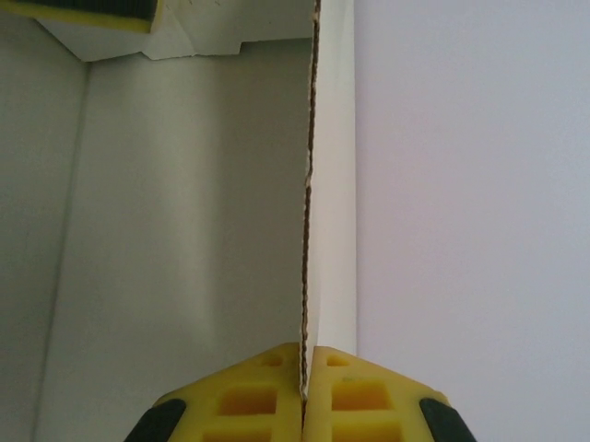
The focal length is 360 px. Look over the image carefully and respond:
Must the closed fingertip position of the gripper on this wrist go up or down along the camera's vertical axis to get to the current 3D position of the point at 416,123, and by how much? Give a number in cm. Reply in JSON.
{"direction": "up", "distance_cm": 17.3}

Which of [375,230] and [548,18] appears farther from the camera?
[375,230]

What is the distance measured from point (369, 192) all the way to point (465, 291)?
0.20 m

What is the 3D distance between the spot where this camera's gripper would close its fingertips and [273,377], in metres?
0.02

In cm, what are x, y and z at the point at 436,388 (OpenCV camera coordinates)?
(23.2, 27.9, 59.4)

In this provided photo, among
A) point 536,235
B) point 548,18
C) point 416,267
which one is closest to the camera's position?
point 548,18

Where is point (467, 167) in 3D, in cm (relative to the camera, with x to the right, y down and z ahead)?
(23.5, -7.4, 49.2)

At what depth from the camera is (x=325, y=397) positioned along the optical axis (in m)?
0.07

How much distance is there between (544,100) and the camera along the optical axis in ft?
1.43

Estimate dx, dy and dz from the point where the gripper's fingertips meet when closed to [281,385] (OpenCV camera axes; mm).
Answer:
(-4, -4, -24)

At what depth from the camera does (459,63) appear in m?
0.47

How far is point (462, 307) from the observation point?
54.3cm

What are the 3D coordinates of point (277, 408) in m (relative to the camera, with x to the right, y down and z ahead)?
(-0.003, 0.033, 0.064)

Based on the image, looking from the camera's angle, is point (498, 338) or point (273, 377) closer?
point (273, 377)

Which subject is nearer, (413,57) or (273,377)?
(273,377)

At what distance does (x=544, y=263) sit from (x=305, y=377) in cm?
53.2

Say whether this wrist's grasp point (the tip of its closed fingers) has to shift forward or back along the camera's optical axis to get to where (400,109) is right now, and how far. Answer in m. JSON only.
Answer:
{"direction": "forward", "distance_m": 0.417}

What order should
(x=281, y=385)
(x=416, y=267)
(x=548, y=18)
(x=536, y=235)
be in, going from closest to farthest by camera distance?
(x=281, y=385)
(x=548, y=18)
(x=536, y=235)
(x=416, y=267)

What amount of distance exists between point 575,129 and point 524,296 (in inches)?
9.04

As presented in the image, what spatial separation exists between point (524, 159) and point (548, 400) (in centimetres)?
35.4

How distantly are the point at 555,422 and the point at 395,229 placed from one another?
1.193ft

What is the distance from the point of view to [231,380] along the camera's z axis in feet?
0.24

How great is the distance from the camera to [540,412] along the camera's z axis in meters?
0.53

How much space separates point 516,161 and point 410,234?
172 mm

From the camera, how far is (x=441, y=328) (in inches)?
22.26

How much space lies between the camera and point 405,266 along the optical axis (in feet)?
1.86

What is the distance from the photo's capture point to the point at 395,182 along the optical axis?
54.0cm
